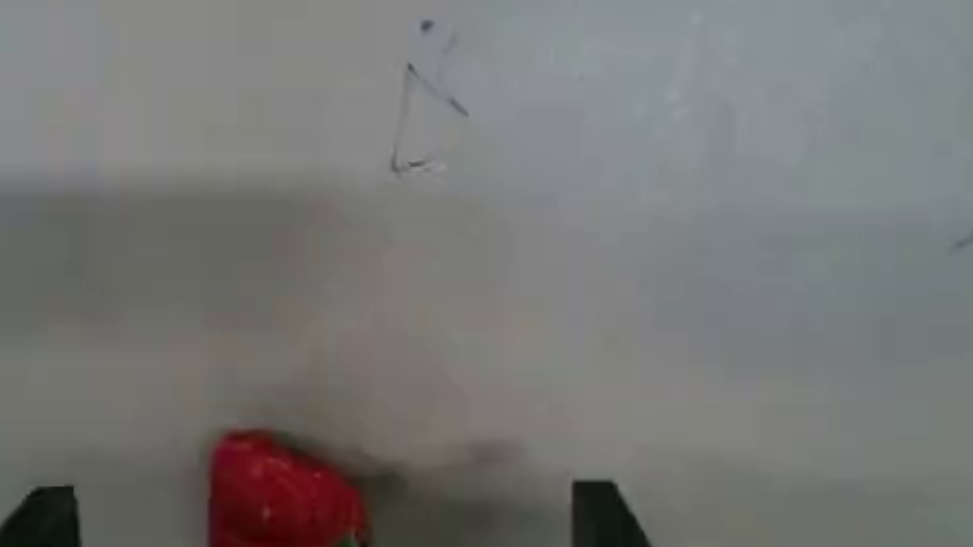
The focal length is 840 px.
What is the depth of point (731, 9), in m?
0.166
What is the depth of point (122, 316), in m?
0.170
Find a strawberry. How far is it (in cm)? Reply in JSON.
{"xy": [284, 524], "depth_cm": 15.6}
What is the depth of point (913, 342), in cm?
16.9
